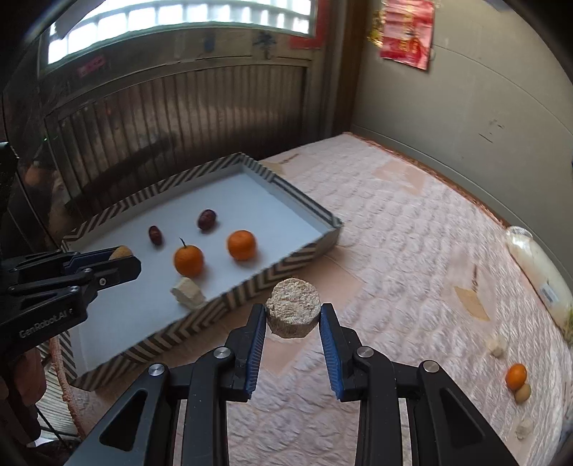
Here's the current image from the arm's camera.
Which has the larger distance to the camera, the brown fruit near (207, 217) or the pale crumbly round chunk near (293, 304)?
The brown fruit is further away.
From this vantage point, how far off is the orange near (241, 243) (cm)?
Somewhere near 21.8cm.
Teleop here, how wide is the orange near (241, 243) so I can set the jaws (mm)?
30mm or so.
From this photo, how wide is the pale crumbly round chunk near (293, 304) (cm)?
Somewhere near 2.9cm.
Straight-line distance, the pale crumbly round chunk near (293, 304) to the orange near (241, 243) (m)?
Straight line: 0.119m.
